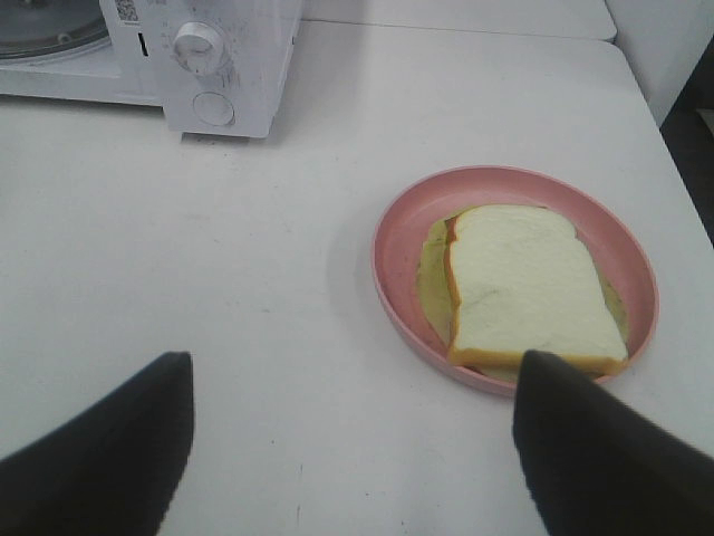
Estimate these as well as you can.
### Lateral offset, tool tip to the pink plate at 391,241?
Close to 3.4 cm to the right.

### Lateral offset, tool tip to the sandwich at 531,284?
Close to 12.4 cm to the right.

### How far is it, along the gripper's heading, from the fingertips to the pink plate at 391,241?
32.1 cm or so.

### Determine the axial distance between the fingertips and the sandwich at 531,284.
24.2 cm along the approach axis.

